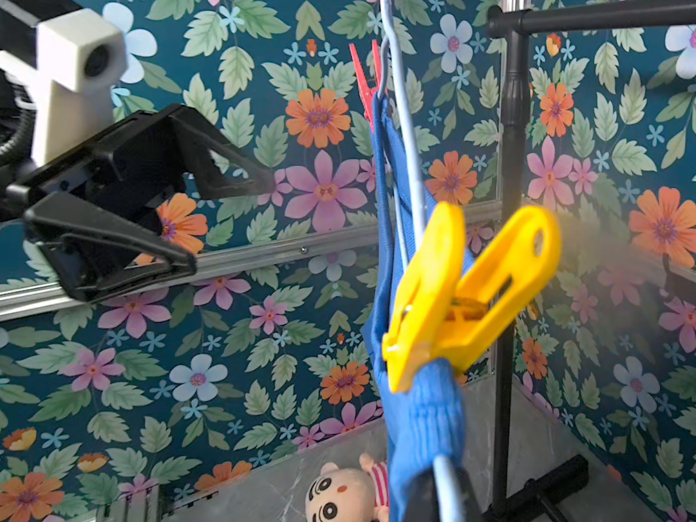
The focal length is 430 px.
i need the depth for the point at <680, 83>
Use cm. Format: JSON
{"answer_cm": 48.1}

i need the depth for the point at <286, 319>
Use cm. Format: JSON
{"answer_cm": 83.6}

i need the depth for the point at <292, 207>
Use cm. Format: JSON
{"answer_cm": 75.5}

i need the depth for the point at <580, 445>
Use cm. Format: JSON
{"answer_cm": 77.5}

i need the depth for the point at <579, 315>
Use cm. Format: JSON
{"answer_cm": 73.7}

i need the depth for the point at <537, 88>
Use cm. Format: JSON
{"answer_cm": 72.5}

